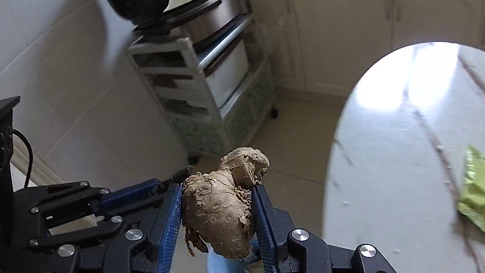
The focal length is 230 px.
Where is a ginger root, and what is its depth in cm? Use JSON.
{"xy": [216, 202], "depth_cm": 10.4}
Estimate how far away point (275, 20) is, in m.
0.898
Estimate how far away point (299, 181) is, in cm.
88.5
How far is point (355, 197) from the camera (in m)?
0.149
